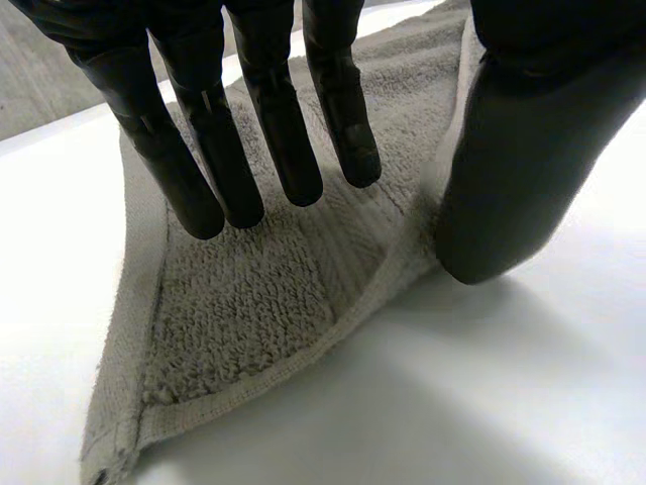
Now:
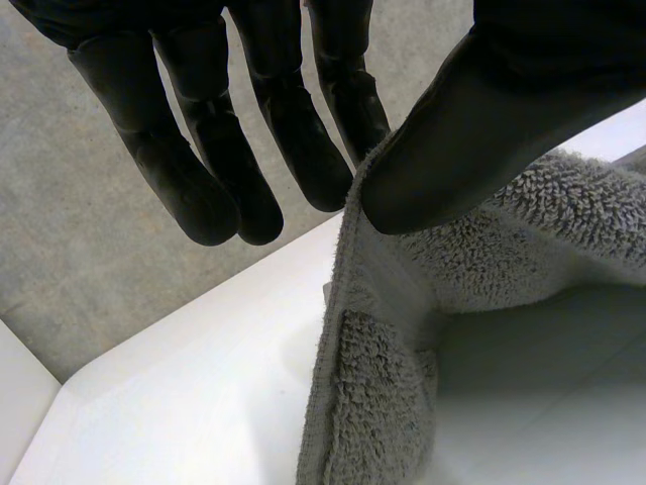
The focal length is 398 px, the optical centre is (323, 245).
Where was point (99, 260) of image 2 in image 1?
out of view
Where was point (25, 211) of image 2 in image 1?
out of view
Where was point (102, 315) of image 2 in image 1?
out of view
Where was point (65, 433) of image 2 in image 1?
out of view
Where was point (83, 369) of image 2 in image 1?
out of view
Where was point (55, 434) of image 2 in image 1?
out of view
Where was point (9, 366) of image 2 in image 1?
out of view
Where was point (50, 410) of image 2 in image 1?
out of view
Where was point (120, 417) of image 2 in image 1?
out of view
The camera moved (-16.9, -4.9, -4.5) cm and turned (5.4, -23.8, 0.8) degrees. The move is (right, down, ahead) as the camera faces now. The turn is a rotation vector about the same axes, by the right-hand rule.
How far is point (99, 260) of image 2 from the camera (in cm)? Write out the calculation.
Same point in image 1: out of view, so can't triangulate
Depth ≈ 63.1 cm
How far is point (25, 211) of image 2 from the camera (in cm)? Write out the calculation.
Same point in image 1: out of view, so can't triangulate
Depth ≈ 58.4 cm
